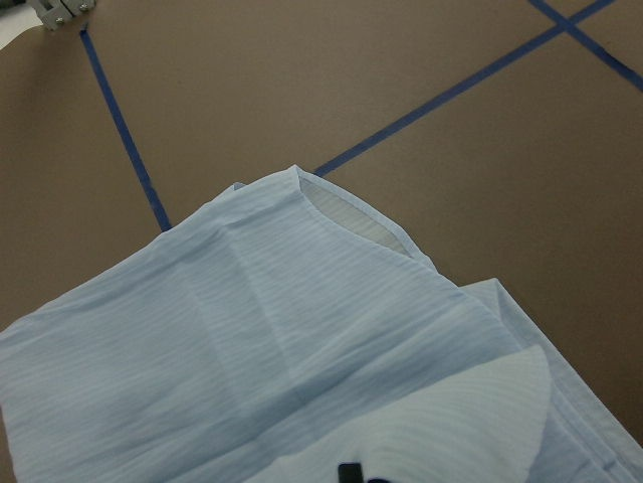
What's the distance to the spot at pixel <298, 200> from the camera position, in inches?

15.1 inches

What's the distance to the spot at pixel <365, 205> from the camera position, in inches?

14.7 inches

What's the distance to the spot at pixel <143, 255> from the camera position, in inches?

15.4 inches

What's the distance to the spot at pixel <176, 51> from the camera position, in inches?

19.8 inches

